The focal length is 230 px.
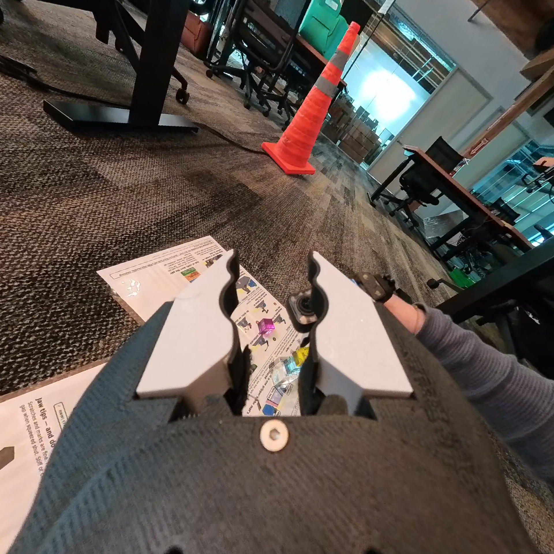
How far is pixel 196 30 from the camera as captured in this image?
92.43 inches

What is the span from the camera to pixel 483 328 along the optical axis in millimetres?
1730

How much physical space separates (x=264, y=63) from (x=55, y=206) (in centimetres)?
239.8

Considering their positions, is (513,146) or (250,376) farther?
(513,146)

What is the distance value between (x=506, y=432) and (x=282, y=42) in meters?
2.788

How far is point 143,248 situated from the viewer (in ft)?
1.536

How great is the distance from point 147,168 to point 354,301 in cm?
75.1

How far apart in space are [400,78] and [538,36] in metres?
2.075

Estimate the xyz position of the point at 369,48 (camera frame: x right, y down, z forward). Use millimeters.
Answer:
(1916, -4745, 4817)

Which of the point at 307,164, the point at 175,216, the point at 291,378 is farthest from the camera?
the point at 307,164

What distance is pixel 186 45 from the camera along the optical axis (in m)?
2.430

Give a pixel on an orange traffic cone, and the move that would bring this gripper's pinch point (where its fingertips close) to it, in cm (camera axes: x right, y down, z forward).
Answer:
(312, 110), offset (19.7, -92.1, 115.8)

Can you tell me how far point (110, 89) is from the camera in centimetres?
84.1

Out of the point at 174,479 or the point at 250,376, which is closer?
the point at 174,479

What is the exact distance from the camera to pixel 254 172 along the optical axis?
3.760ft

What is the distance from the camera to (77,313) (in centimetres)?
33.0

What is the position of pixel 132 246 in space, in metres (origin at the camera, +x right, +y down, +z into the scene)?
(-0.284, -0.060, 0.458)

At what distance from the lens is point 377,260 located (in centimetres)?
134.4
